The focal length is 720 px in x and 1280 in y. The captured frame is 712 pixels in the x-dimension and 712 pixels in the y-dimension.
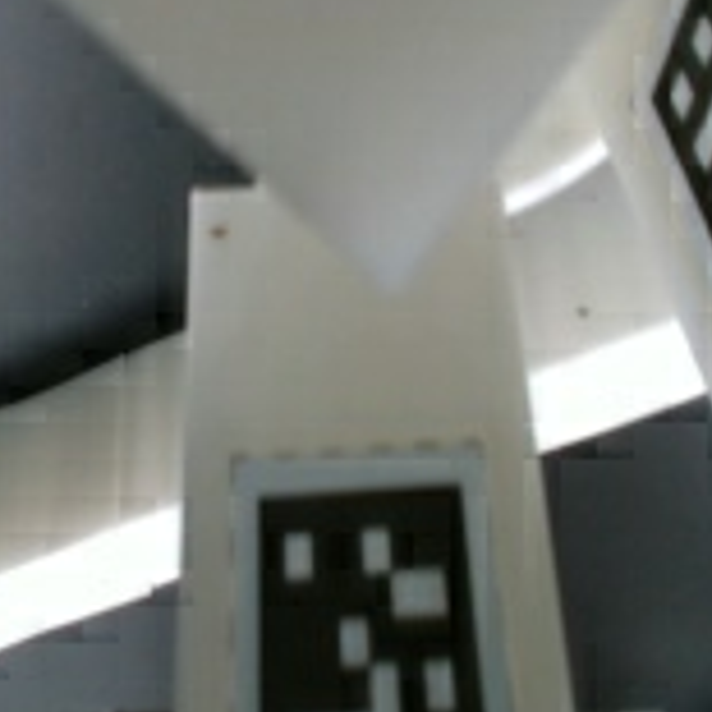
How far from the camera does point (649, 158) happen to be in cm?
9.9

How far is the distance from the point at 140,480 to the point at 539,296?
0.325 feet

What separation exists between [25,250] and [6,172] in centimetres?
1.5

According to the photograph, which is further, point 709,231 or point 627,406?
point 627,406

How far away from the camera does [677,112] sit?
0.309 ft

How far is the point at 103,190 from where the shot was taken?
0.543ft

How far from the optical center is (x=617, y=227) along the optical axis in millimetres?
170

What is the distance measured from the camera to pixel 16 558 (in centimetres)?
17.9

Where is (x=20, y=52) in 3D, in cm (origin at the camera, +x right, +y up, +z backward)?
(-6.9, 3.5, -14.6)

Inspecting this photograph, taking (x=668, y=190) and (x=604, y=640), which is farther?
(x=604, y=640)

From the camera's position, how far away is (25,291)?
177mm

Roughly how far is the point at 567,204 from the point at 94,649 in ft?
0.639

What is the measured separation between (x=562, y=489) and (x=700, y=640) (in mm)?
113

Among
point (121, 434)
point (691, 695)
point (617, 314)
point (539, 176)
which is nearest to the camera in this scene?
point (539, 176)

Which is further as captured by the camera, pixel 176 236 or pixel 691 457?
pixel 691 457

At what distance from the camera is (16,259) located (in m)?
0.172

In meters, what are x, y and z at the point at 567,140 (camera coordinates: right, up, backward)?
(0.038, 0.022, -0.134)

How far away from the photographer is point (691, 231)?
94mm

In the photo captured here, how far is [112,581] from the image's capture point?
0.606ft

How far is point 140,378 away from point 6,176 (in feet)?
0.145

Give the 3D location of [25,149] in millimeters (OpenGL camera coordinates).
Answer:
(-73, 26, -157)

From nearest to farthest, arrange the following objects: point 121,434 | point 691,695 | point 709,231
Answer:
point 709,231
point 121,434
point 691,695
